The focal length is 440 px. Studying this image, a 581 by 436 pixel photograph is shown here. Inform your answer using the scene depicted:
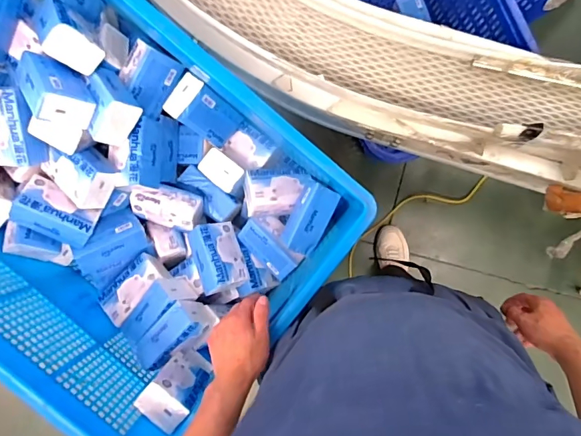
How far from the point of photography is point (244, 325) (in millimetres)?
610

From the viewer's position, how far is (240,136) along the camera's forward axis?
93.7 cm

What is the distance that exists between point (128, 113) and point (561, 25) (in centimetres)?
141.9

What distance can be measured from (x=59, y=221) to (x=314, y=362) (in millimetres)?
624

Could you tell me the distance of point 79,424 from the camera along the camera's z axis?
0.676 meters

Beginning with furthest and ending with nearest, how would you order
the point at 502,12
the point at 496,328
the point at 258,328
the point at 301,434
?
the point at 502,12
the point at 258,328
the point at 496,328
the point at 301,434

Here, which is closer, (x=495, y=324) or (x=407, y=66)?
(x=495, y=324)

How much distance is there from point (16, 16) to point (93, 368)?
2.052ft

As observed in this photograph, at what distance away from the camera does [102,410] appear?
716mm

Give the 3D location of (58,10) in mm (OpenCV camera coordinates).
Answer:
(-394, -353, 765)

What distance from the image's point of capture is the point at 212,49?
70.5 centimetres

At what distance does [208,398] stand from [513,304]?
48.9 centimetres

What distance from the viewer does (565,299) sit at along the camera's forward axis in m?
1.414

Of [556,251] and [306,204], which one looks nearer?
[556,251]

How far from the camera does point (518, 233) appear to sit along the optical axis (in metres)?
1.449

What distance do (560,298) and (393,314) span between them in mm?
1227

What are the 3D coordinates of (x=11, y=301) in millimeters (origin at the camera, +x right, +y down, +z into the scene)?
(-480, 143, 778)

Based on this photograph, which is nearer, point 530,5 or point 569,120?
point 569,120

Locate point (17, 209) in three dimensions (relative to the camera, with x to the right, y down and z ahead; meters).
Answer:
(-0.501, -0.015, 0.830)

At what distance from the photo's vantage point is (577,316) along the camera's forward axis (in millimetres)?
1433

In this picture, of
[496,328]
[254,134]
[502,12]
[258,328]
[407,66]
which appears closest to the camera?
[496,328]

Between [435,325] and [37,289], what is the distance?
0.735 meters

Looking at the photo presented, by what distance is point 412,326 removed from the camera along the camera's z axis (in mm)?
449
